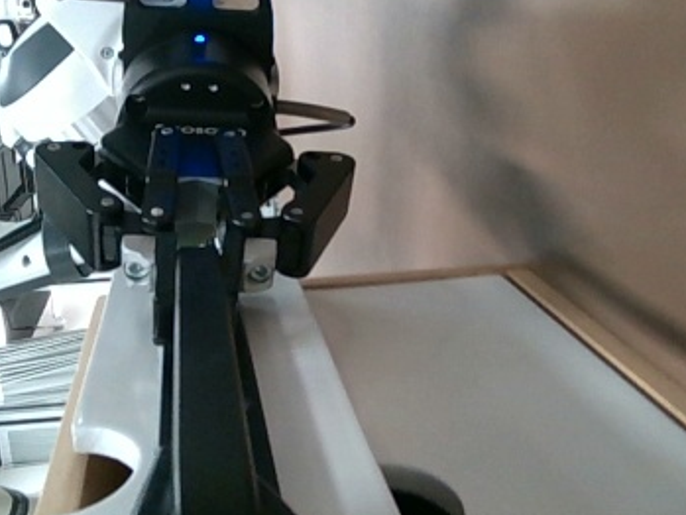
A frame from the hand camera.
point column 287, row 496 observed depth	16.5 centimetres
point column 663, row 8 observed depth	25.9 centimetres
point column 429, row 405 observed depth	25.6 centimetres
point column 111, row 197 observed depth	23.6 centimetres
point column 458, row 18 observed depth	43.8 centimetres
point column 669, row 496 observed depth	21.2 centimetres
